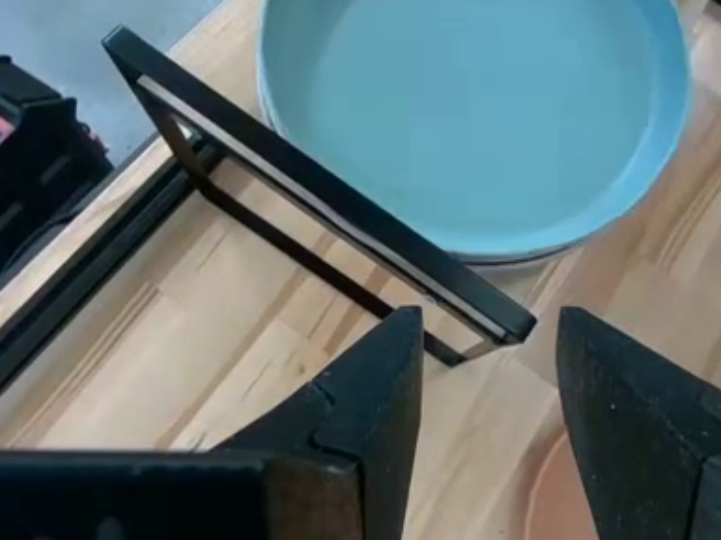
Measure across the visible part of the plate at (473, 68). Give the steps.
True size ≈ 18.5 cm
Edges: (260, 73), (688, 73)
Size in pixels = 688 - 260 = 428 px
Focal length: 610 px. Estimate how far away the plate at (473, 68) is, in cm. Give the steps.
Depth = focal length × true size / size in pixels = 610 × 18.5 / 428 = 26.4 cm
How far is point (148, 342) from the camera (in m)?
0.367
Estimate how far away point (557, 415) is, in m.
0.395
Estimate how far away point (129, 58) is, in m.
0.236
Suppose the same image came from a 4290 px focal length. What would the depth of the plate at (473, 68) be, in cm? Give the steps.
Depth = focal length × true size / size in pixels = 4290 × 18.5 / 428 = 185.4 cm
